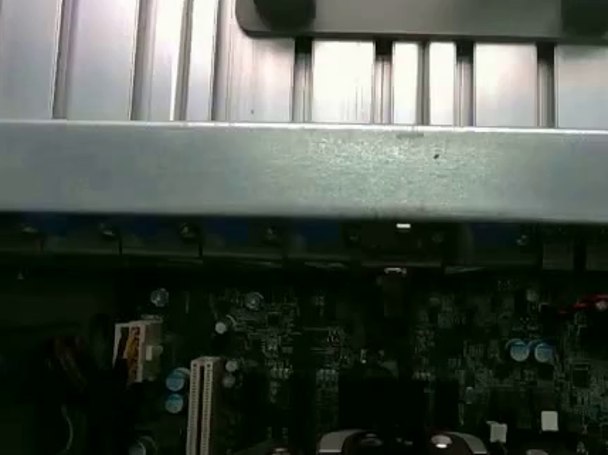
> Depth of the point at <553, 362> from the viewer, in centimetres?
Around 22.8 centimetres.
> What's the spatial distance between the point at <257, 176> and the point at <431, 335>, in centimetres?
Around 16.2 centimetres.
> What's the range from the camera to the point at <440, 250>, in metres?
About 0.134 metres from the camera.
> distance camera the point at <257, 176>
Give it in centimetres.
The depth is 9.8 centimetres.
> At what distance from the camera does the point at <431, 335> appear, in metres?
0.236 metres.
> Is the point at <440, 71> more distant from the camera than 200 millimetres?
yep
